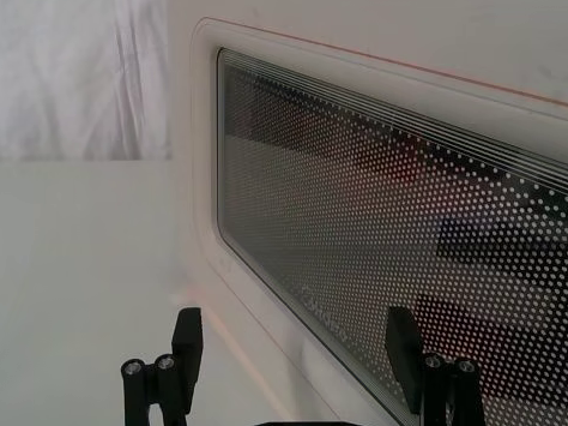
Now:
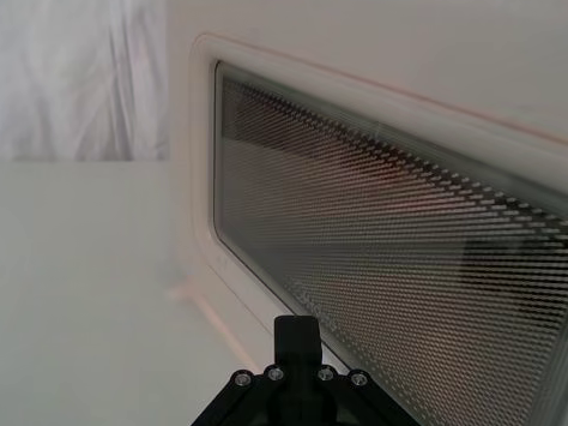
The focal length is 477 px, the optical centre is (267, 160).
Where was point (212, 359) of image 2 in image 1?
[218, 371]
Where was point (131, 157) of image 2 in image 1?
[139, 157]
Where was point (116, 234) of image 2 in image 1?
[121, 236]
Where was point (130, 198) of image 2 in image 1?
[136, 199]
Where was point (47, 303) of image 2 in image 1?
[47, 308]
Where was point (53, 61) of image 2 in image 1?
[59, 59]
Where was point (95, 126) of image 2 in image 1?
[102, 125]
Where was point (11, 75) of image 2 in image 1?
[17, 73]
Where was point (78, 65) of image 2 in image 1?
[85, 62]
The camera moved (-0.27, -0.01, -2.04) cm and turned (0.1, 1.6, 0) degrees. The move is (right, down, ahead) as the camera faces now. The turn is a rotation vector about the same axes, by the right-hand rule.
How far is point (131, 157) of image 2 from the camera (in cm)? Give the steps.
Same point in image 1: (139, 157)
Lens distortion: small
Corrected for the turn = (139, 157) rotated by (-0.1, -1.6, 0) degrees = (125, 158)
Disparity in x = 125 - 131 = -6 px, too small to triangulate
Depth ≈ 70.5 cm
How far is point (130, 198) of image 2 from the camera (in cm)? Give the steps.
Same point in image 1: (136, 199)
Lens distortion: small
Corrected for the turn = (136, 199) rotated by (-0.1, -1.6, 0) degrees = (122, 200)
Disparity in x = 122 - 130 = -8 px, too small to triangulate
Depth ≈ 53.5 cm
